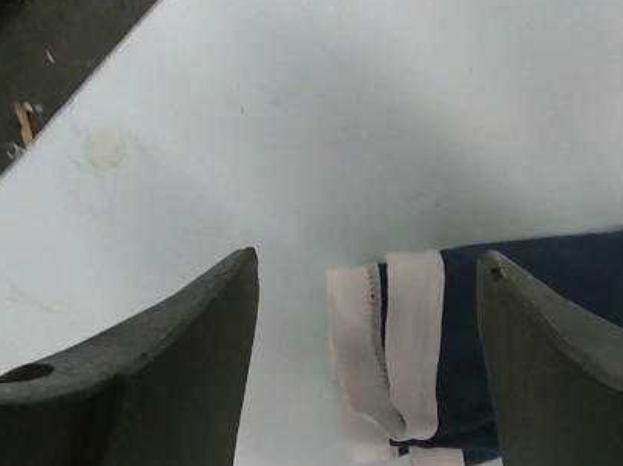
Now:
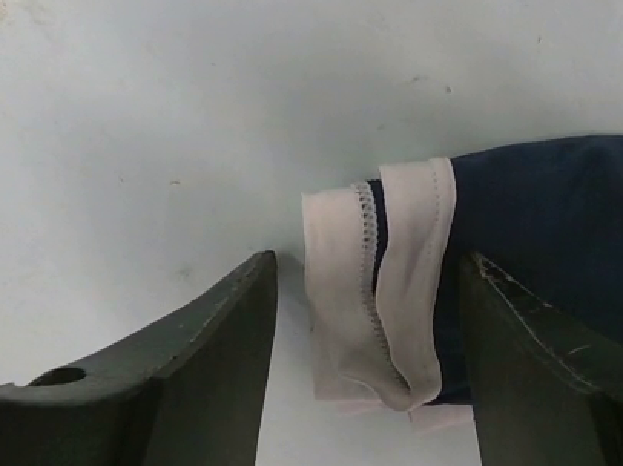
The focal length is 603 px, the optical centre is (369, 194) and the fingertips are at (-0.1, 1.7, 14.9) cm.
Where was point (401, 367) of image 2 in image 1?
[401, 406]
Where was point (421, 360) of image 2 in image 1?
[420, 401]
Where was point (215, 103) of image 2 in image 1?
[266, 212]
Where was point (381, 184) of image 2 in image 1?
[386, 267]
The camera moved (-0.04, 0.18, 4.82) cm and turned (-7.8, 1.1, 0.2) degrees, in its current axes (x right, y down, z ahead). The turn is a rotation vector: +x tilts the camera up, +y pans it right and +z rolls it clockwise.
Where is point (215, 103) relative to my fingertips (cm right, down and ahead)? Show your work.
Same point in image 1: (266, 212)
Lens distortion: small
Without the rotation = (266, 212) rotated by (7.8, -1.1, -0.2) degrees = (253, 130)
Disparity in x = 253 - 215 = 38 px
Pixels from centre = 253 - 369 = -116 px
Depth = (focal length * move right - pixels from centre * move ahead) / disparity = (603 * (-0.04) - (-116) * 4.82) / 38 = (-24.12 - (-559.12)) / 38 = 535 / 38 = 14.1 cm
Right of the camera = (x - centre x) * depth / focal length = (215 - 369) * 14.1 / 603 = -3.6 cm
Down from the camera = (y - centre y) * depth / focal length = (103 - 194) * 14.1 / 603 = -2.1 cm
From the fingertips = (right, down, depth) - fingertips = (-3.6, -2.1, 14.1) - (-0.1, 1.7, 14.9) = (-3.5, -3.8, -0.8) cm
Between the fingers? no
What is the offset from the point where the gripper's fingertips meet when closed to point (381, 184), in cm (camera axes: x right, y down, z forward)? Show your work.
Same point in image 1: (386, 267)
Lens distortion: small
Without the rotation = (386, 267) rotated by (7.8, -1.1, -0.2) degrees = (374, 185)
Disparity in x = 374 - 381 = -7 px, too small to triangulate
Depth by eye ~ 14.0 cm
Right of the camera = (x - centre x) * depth / focal length = (381 - 369) * 14.0 / 603 = 0.3 cm
Down from the camera = (y - centre y) * depth / focal length = (184 - 194) * 14.0 / 603 = -0.2 cm
From the fingertips = (right, down, depth) - fingertips = (0.3, -0.2, 14.0) - (-0.1, 1.7, 14.9) = (0.4, -1.9, -0.9) cm
Between the fingers? no
